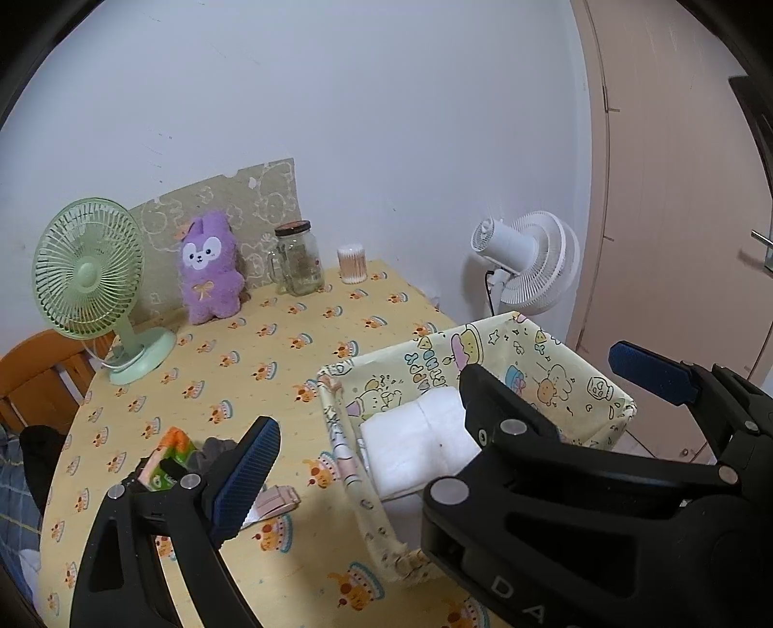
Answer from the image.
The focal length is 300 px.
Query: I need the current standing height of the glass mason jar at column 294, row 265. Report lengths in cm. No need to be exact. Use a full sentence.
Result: The glass mason jar at column 294, row 265 rises 13 centimeters from the table.
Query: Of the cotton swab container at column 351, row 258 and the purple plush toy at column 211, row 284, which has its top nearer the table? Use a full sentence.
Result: Of the cotton swab container at column 351, row 258 and the purple plush toy at column 211, row 284, the cotton swab container is less tall.
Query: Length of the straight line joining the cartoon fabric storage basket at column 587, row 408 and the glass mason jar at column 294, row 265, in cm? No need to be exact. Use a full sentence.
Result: Measured in 3D, the distance from the cartoon fabric storage basket at column 587, row 408 to the glass mason jar at column 294, row 265 is 53 centimeters.
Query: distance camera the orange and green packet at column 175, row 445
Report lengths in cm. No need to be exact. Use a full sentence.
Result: The orange and green packet at column 175, row 445 appears at a camera distance of 22 centimeters.
